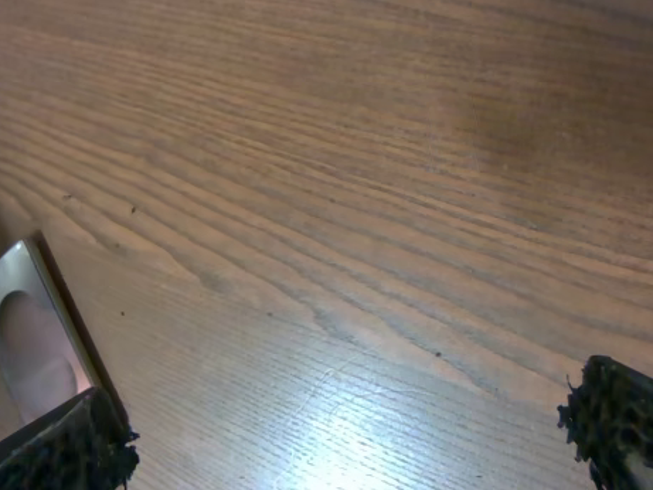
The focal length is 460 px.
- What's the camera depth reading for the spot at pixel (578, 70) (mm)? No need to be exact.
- Roughly 230 millimetres from the viewpoint.
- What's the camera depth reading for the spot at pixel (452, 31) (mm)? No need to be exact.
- Roughly 252 millimetres from the viewpoint.
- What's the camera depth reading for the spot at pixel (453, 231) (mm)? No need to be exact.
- Roughly 248 millimetres from the viewpoint.
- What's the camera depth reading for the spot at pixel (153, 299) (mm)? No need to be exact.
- Roughly 312 millimetres from the viewpoint.
